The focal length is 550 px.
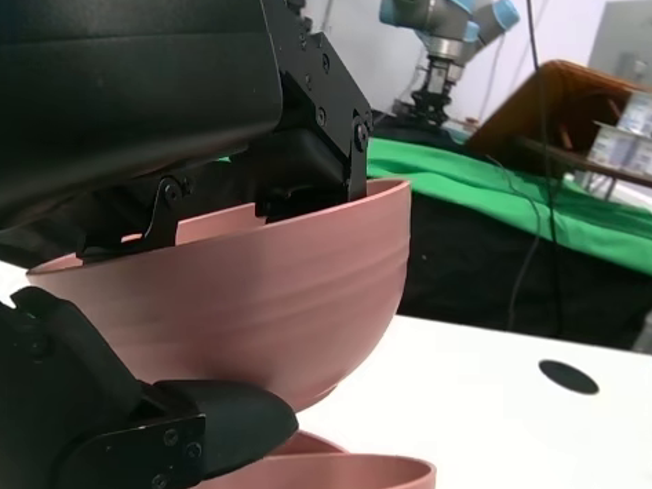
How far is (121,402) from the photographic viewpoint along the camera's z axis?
92 millimetres

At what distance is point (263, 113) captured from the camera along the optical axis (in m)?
0.087

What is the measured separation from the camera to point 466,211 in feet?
2.737

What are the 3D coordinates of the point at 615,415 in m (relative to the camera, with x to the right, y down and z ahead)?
(0.261, 0.155, 0.501)

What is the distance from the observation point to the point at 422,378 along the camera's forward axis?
480 mm

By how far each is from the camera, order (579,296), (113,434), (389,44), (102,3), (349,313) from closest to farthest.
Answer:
1. (102,3)
2. (113,434)
3. (349,313)
4. (579,296)
5. (389,44)

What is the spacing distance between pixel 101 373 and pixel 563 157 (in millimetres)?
947

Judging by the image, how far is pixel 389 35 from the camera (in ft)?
5.761

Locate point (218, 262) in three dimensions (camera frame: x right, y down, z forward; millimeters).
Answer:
(-23, 4, 115)

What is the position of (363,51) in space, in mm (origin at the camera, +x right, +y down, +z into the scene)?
(115, -607, 1756)

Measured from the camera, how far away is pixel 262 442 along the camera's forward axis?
0.115 m

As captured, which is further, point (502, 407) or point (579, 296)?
point (579, 296)

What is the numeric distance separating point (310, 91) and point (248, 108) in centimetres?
4.0

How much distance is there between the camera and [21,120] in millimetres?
59

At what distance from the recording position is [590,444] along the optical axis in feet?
1.458

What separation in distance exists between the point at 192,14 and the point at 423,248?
78.4 cm

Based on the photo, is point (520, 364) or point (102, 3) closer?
point (102, 3)

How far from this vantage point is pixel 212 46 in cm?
7.7

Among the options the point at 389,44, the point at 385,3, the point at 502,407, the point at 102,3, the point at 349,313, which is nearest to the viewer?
the point at 102,3

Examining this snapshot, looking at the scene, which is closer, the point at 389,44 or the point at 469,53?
the point at 469,53

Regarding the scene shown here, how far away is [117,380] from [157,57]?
5.5 cm

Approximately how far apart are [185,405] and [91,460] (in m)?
0.020

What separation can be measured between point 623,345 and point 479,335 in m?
0.503
